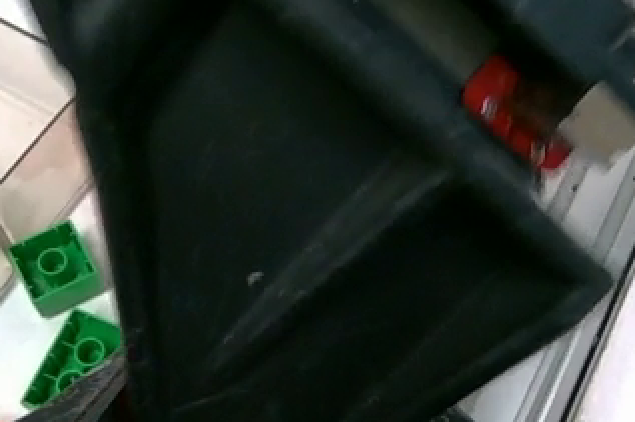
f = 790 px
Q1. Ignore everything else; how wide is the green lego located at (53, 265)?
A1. 0.031 metres

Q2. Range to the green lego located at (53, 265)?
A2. 0.361 metres

